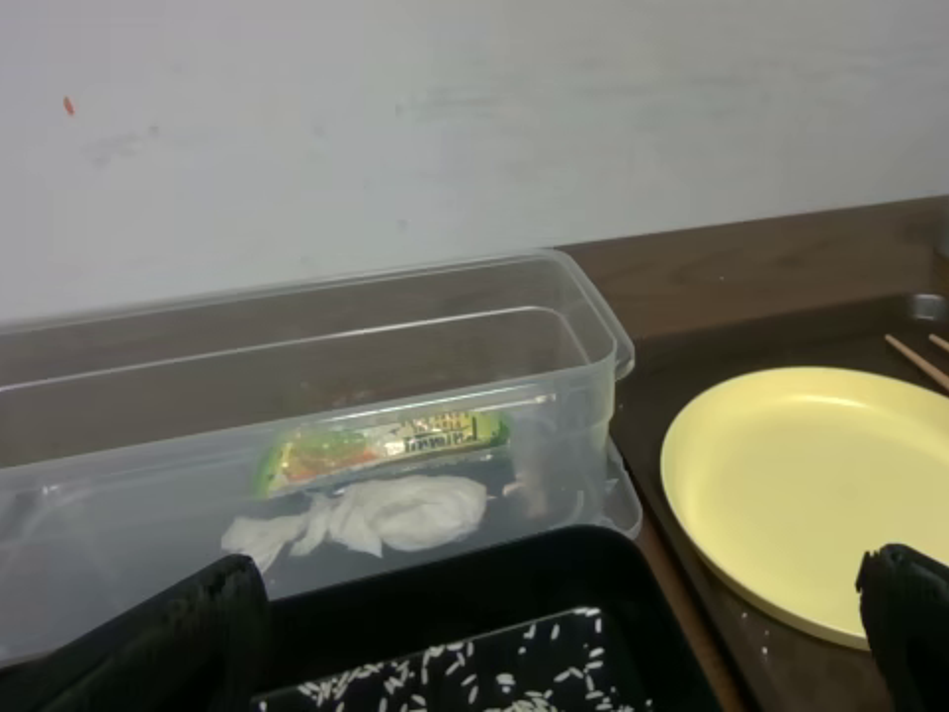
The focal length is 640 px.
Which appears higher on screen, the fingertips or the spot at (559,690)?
the fingertips
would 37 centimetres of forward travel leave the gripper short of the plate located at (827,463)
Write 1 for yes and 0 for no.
0
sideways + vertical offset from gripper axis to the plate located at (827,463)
right by 14.4 centimetres, then down by 13.0 centimetres
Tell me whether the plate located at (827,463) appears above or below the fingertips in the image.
above
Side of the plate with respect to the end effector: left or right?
right
